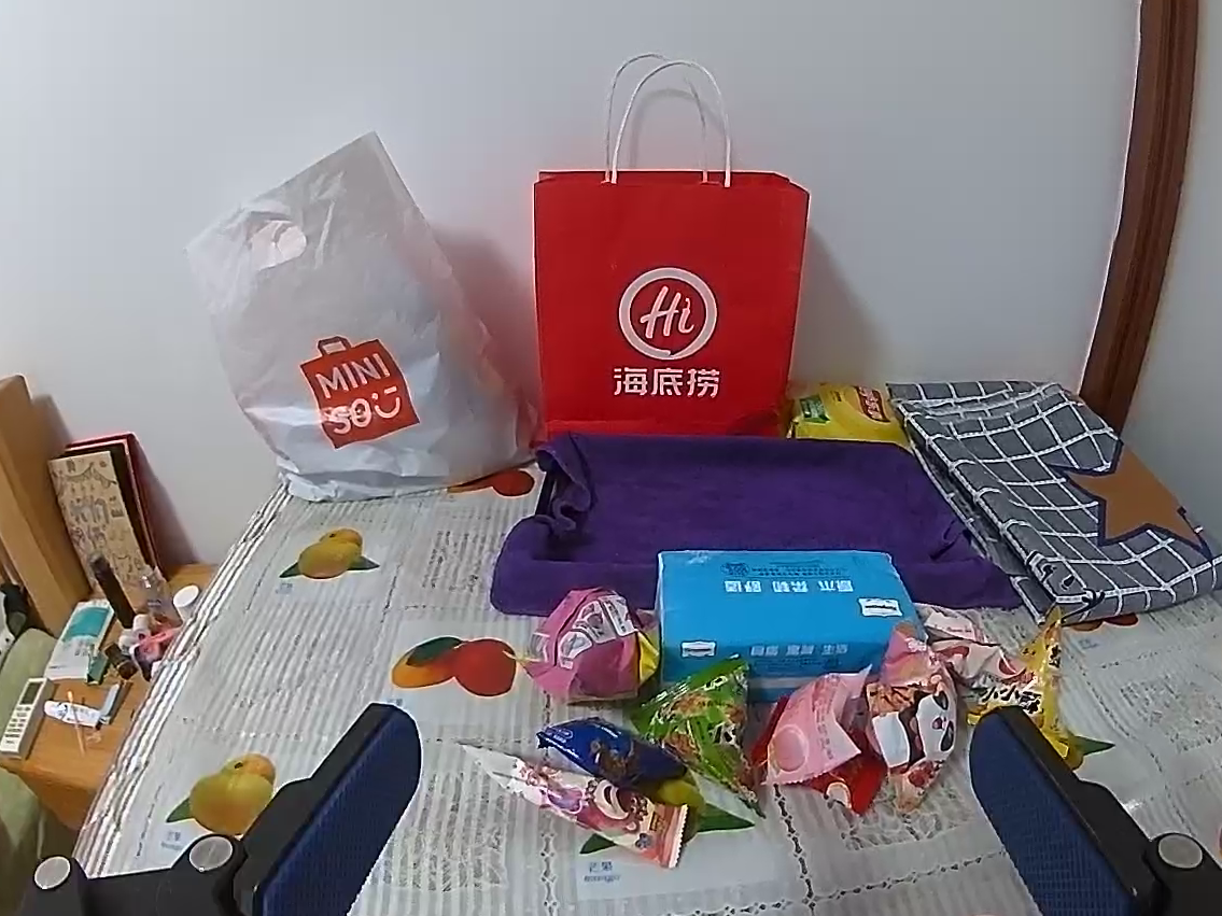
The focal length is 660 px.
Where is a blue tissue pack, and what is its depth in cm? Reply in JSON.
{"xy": [801, 617], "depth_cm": 37.2}
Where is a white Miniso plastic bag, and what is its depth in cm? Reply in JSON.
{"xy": [352, 344], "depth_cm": 47.4}
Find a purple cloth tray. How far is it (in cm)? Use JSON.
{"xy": [621, 499], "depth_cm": 57.4}
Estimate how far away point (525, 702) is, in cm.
38.1
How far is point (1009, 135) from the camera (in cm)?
57.7
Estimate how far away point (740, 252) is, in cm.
52.3
